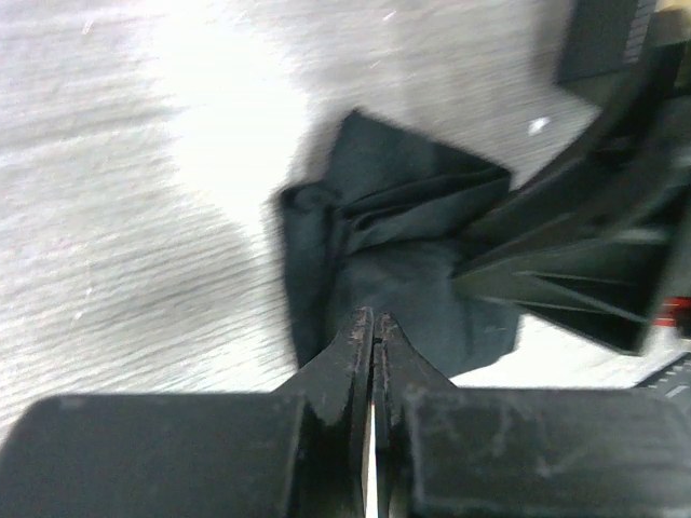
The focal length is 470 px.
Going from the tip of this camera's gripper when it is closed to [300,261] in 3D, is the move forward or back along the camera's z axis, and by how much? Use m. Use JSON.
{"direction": "forward", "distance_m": 0.043}

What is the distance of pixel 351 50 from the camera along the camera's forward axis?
0.191 metres

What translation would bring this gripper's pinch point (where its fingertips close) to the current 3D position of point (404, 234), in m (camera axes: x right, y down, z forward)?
(0.017, -0.029, 0.047)

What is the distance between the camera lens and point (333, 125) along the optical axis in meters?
0.194

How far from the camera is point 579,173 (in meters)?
0.171

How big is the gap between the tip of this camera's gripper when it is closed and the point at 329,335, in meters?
0.048

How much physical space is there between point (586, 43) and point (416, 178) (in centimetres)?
11.3

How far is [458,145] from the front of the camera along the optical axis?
0.719 feet

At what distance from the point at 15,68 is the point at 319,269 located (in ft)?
0.388

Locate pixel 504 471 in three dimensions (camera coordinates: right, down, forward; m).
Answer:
(0.011, 0.014, 0.030)

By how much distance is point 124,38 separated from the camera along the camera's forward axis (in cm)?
16.1

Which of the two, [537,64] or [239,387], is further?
[537,64]

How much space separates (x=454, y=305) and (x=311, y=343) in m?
0.063

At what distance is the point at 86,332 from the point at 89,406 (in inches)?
6.16

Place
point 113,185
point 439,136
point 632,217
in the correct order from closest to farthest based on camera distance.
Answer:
point 632,217, point 113,185, point 439,136

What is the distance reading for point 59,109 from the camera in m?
0.157

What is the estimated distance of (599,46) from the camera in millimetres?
210

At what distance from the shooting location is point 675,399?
33.6cm

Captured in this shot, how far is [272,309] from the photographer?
7.79 inches

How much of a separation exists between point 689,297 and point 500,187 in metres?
0.088

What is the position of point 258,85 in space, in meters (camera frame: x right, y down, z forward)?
(-0.033, -0.066, 0.180)

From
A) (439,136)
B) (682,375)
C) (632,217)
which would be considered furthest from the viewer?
(682,375)

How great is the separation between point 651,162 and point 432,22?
0.122 metres

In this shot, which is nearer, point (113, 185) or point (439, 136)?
point (113, 185)

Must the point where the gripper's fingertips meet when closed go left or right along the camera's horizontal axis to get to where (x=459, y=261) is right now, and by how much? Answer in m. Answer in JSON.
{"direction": "right", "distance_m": 0.041}

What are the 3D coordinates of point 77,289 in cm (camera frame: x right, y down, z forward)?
(-9.3, 1.1, 16.9)

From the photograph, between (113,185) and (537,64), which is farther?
(537,64)
